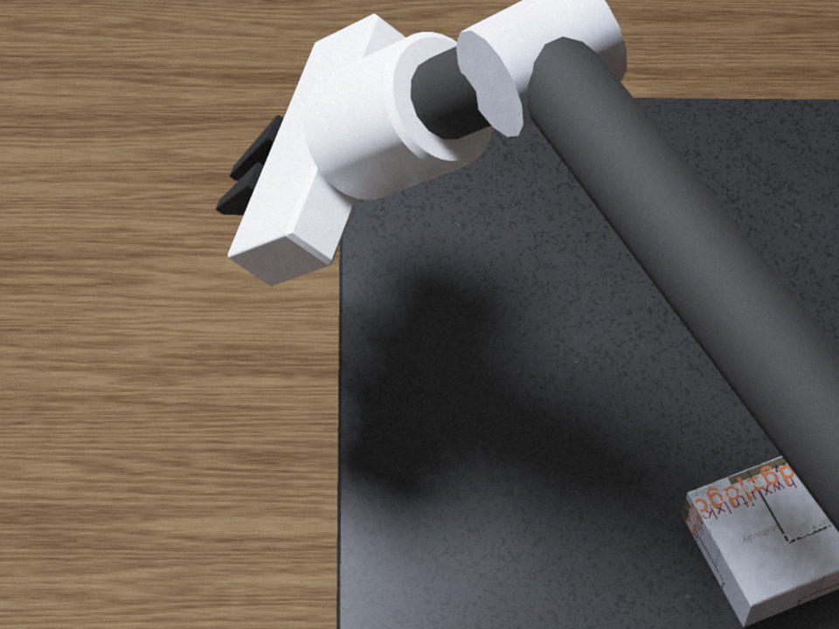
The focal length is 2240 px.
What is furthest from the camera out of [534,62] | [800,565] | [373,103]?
[800,565]

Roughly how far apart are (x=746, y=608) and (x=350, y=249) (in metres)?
0.311

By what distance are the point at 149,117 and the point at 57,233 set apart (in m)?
0.181

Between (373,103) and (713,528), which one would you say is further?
(713,528)

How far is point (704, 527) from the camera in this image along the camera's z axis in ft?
3.845

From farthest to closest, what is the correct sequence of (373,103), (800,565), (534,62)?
1. (800,565)
2. (373,103)
3. (534,62)

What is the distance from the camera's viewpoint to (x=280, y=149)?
3.684ft

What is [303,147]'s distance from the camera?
1103mm

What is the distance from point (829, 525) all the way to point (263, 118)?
4.650 feet

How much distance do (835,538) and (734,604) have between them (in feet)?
0.205

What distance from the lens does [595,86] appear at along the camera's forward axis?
94.0cm

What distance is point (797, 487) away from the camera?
3.878 ft

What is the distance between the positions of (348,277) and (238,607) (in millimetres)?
963

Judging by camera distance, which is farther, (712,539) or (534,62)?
(712,539)

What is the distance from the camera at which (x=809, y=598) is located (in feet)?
3.854

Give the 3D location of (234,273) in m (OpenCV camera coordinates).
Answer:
(-0.197, -0.043, 2.384)

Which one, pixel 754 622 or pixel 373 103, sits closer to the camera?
pixel 373 103

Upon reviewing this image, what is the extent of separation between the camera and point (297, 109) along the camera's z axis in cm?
113.4

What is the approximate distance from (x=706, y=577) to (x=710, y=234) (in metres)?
0.365

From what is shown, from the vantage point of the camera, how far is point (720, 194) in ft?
4.312

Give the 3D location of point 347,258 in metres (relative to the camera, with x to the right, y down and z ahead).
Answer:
(-0.041, -0.032, 1.284)

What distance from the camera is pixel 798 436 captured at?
792 mm

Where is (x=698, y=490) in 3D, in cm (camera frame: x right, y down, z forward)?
(14.7, 9.3, 118.0)
